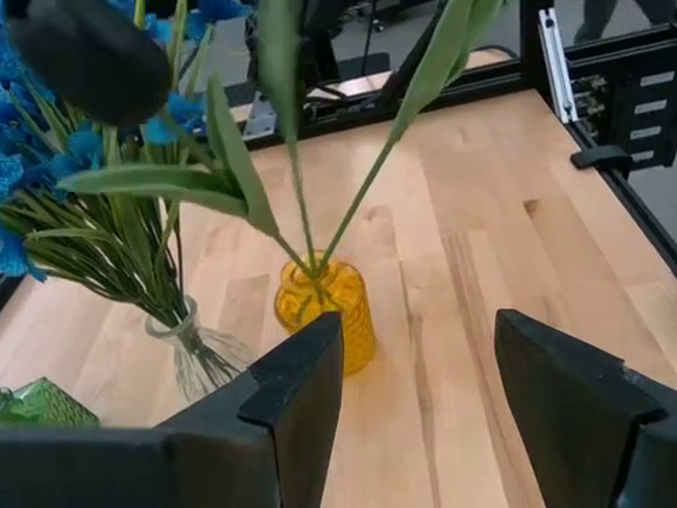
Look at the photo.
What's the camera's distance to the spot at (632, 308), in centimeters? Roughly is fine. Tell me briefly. The spot at (632, 308) is at a depth of 35cm.
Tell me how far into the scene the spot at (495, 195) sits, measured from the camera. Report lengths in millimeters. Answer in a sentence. From where the picture was taken, the spot at (495, 195) is about 499mm away.
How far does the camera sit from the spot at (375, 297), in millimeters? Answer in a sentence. The range from the camera to the spot at (375, 297) is 437mm.
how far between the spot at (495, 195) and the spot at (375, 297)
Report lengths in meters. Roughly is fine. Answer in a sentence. In the real scene, the spot at (495, 195) and the spot at (375, 297) are separated by 0.19m, point to point.
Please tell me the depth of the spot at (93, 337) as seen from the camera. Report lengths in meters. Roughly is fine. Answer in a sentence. Along the camera's viewing axis, the spot at (93, 337) is 0.50m out.
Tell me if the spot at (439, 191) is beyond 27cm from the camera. Yes
